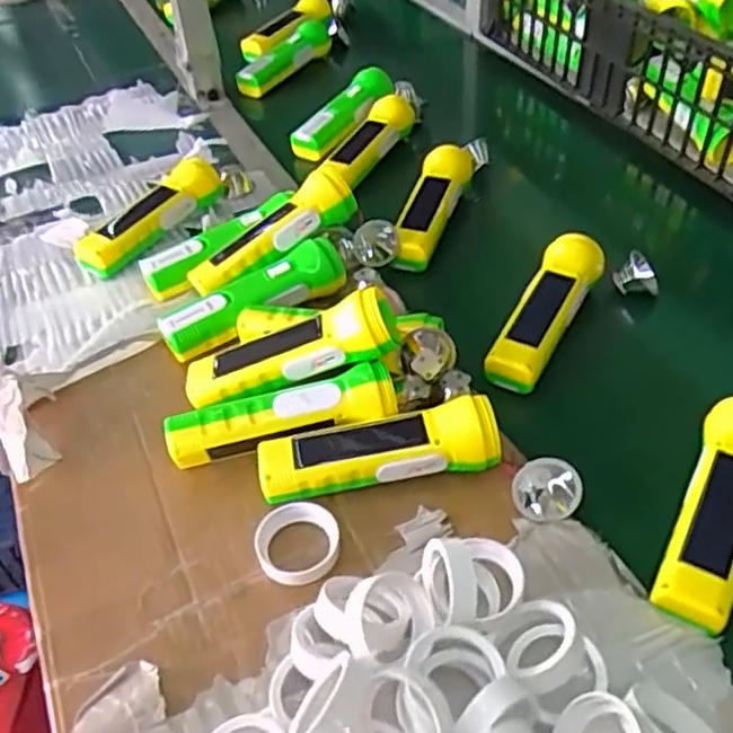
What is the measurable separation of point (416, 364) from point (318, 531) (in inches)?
5.37

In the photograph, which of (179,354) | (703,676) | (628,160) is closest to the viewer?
(703,676)

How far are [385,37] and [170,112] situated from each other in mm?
370

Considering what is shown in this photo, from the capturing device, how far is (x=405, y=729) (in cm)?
39.0

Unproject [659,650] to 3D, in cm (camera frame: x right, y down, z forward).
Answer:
(16.2, 15.7, 41.5)

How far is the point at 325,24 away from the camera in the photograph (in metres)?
0.93

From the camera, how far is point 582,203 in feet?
3.04

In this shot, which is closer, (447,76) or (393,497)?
(393,497)

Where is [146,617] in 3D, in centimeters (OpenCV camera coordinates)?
(-13.3, 15.1, 44.9)

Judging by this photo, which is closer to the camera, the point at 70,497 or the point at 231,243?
the point at 70,497

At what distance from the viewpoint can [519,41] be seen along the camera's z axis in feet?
2.90

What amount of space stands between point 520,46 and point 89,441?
0.68m

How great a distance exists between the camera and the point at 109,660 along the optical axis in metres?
0.43

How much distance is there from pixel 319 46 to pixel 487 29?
0.21m

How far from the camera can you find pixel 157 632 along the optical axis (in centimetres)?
44.6

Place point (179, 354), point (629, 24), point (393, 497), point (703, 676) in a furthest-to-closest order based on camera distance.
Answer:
1. point (629, 24)
2. point (179, 354)
3. point (393, 497)
4. point (703, 676)

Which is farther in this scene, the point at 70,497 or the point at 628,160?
the point at 628,160

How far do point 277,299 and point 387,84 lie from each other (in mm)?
361

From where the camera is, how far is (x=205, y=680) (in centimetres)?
42.5

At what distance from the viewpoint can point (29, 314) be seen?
2.081ft

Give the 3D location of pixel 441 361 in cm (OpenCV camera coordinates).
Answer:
(5.5, -0.4, 54.5)

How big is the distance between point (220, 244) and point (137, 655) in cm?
35.3

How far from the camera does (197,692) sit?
42.0 centimetres
